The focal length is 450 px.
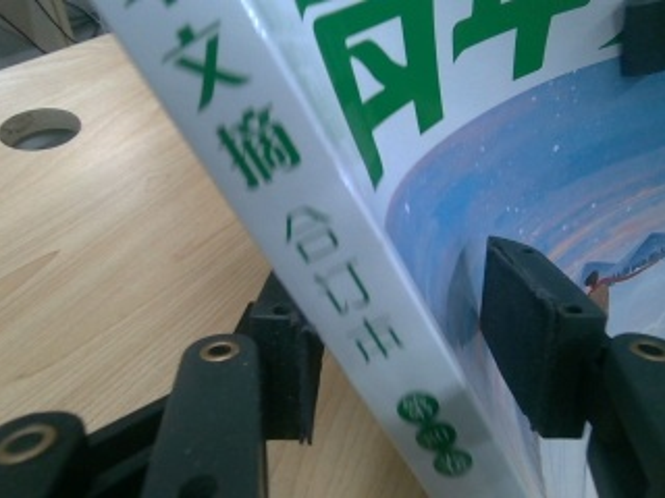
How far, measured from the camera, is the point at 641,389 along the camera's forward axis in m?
0.054

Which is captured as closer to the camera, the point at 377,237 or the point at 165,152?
the point at 377,237

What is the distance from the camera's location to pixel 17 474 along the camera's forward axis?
0.047 metres

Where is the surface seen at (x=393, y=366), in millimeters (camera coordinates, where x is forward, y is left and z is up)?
(70, -10, -18)

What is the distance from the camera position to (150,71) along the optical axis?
0.066 m

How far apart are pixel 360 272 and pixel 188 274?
0.679 ft

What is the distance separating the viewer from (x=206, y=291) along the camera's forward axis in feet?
0.816

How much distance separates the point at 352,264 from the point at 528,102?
0.273ft

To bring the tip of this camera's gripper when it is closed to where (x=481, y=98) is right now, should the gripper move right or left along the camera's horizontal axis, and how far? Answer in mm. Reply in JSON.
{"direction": "right", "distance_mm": 20}

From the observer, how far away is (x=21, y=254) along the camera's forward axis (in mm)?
252

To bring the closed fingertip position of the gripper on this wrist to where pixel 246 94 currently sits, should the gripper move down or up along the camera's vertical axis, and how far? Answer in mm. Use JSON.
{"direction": "up", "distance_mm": 26}

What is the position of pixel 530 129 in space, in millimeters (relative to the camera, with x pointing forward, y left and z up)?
(121, -55, 33)

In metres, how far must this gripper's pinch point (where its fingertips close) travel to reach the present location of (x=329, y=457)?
0.123

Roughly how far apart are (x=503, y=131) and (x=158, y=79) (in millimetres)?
88

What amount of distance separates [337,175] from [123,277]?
0.726 ft

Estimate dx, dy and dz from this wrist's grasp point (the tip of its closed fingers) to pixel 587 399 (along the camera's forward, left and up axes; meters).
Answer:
(-0.043, -0.023, -0.017)

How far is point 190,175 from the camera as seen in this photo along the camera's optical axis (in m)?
0.307

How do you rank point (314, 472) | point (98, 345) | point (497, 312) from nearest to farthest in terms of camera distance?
point (497, 312)
point (314, 472)
point (98, 345)

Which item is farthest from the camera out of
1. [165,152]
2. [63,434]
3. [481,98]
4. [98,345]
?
[165,152]

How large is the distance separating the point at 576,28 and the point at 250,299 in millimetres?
193

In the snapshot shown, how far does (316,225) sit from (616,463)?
5.3 centimetres

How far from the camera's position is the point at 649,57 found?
0.355 feet

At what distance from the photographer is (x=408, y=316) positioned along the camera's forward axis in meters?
0.067

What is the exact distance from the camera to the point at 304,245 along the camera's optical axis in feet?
0.209

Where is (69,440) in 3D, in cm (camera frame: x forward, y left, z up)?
(5.2, 2.9, -2.2)

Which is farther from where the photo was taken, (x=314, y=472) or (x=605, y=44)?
(x=314, y=472)
